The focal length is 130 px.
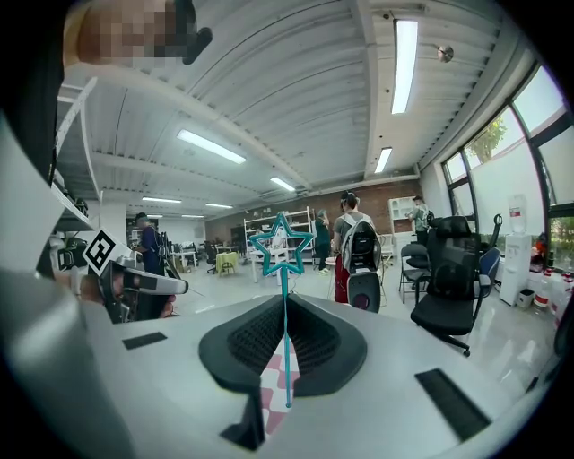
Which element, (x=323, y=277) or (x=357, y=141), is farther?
(x=323, y=277)

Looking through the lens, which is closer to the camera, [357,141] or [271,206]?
[357,141]

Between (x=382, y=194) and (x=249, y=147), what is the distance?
3.901 m

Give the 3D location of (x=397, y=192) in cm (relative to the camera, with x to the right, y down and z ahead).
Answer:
(338.5, -109.9, 335.2)

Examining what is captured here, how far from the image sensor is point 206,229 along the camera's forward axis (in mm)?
5493

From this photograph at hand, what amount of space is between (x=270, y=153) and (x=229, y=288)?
321.5 centimetres

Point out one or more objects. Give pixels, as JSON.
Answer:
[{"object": "thin teal star stick", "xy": [285, 341]}]

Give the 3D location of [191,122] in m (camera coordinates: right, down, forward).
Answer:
(-1.394, -1.562, 1.430)

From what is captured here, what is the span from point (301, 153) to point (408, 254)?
2.911m

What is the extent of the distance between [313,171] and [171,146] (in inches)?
138.50

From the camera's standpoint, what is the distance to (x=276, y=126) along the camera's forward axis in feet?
6.284

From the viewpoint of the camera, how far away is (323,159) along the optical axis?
121.36 inches

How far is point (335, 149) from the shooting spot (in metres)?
2.654

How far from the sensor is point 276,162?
285.0cm

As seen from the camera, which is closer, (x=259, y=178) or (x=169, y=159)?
(x=169, y=159)

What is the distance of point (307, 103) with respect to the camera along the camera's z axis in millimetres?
1463

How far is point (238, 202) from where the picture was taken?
5255 millimetres

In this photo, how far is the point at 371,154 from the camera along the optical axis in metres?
2.481
